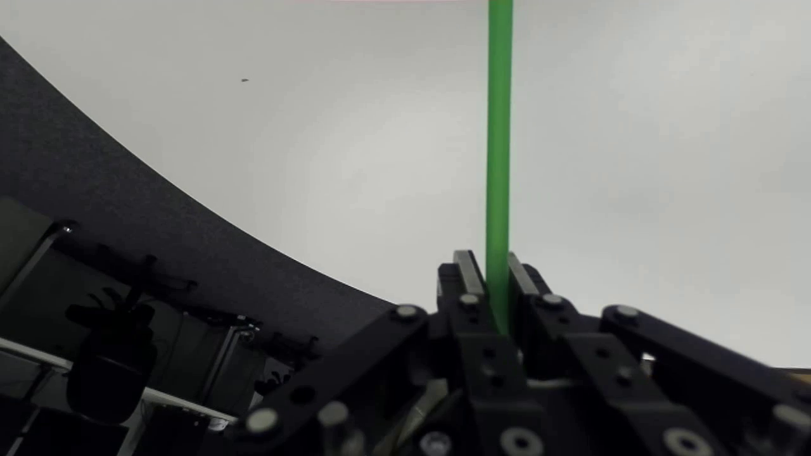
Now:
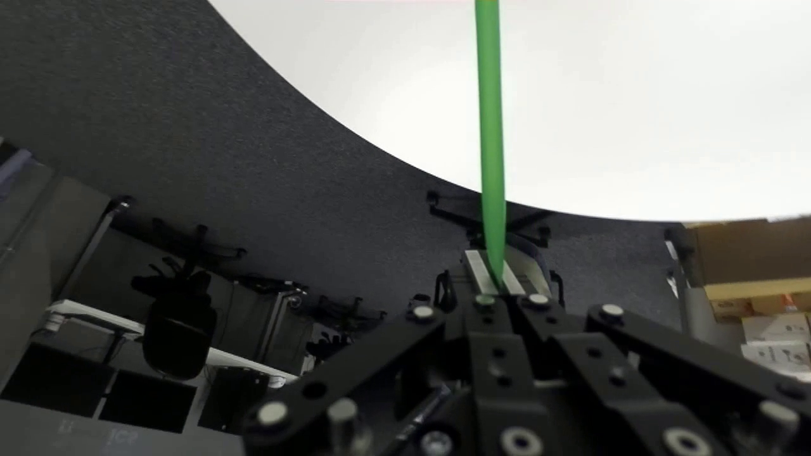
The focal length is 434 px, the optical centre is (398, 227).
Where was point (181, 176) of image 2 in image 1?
[129, 207]
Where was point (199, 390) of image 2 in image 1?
[131, 430]
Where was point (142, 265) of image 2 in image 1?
[81, 293]
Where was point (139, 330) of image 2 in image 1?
[66, 367]
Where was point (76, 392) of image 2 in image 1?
out of view
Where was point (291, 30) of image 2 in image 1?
[182, 148]
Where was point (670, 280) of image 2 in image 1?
hidden
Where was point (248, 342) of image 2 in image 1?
[191, 379]
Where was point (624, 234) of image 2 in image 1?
hidden
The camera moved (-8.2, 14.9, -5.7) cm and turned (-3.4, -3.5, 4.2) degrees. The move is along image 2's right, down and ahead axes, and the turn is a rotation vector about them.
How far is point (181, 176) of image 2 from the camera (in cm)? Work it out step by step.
In image 1: (129, 207)
Lens distortion: small
With the camera's turn undone = (129, 207) rotated by (3.4, 3.5, -4.2) degrees = (162, 200)
Shift in y = 200 - 176 = 24 px
Pixels from centre = 200 - 227 = -27 px
Depth = (focal length * move down - pixels from centre * move ahead) / shift = (434 * 14.9 - (-27) * (-5.7)) / 24 = (6466.6 - 153.9) / 24 = 6312.7 / 24 = 263.0 cm
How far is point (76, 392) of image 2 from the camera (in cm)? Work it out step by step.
In image 1: out of view, so can't triangulate
Estimated depth: about 319.3 cm
